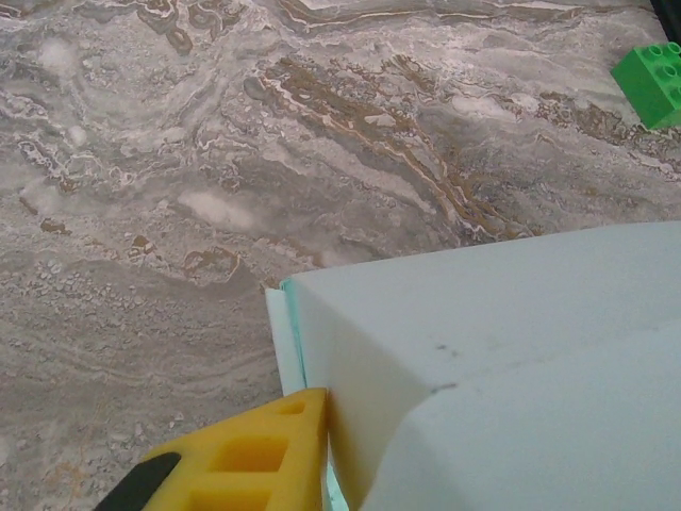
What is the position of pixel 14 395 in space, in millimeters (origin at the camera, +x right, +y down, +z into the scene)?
(-115, 48, 143)

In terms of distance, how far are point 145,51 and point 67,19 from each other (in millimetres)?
41

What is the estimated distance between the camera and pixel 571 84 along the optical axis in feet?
0.850

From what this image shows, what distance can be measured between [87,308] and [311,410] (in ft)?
0.401

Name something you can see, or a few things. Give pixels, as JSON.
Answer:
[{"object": "paper box", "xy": [500, 351]}]

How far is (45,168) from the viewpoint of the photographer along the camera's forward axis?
0.175m

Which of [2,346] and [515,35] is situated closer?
[2,346]

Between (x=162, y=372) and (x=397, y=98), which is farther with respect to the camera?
(x=397, y=98)

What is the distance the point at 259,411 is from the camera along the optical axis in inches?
3.08

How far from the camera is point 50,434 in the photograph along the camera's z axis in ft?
0.462

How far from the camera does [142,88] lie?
199mm

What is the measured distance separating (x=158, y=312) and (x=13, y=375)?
0.167 feet

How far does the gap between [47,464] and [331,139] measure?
0.566 ft

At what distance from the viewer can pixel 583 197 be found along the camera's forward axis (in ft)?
0.742

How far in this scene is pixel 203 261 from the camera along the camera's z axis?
0.173 m

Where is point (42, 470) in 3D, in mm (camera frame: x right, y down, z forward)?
(-101, 71, 137)

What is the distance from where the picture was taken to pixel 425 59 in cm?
24.3

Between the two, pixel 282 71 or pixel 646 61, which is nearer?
pixel 282 71
